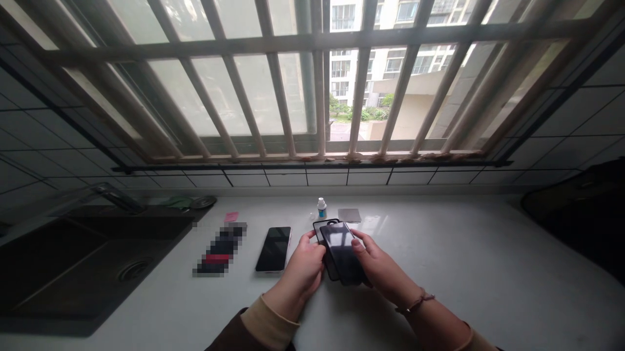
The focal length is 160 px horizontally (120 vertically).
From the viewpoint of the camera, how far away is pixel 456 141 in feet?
1.595

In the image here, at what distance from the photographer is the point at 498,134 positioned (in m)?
0.453

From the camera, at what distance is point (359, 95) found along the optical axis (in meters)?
0.397

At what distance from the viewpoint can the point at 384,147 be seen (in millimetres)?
506

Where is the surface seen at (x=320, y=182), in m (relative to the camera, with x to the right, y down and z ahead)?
(0.013, 0.031, 0.601)

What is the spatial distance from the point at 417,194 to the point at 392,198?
0.319ft

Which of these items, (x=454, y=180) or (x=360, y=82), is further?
(x=454, y=180)

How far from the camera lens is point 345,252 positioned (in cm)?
34.2

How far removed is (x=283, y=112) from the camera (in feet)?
1.417

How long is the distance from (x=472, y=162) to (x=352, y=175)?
39.4 centimetres

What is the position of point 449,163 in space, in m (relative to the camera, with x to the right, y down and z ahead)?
(0.444, -0.056, 0.526)

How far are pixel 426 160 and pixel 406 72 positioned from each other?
33.2 cm

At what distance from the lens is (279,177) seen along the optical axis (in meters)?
0.596

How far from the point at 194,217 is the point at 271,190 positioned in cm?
28.2

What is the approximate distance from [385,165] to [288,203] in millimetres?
399

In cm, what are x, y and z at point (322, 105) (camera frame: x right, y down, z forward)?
(1.4, -25.5, 41.9)

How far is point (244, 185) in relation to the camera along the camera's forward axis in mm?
621

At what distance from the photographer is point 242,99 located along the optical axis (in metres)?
0.412

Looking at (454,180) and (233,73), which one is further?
(454,180)

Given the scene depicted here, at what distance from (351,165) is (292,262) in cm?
39.5
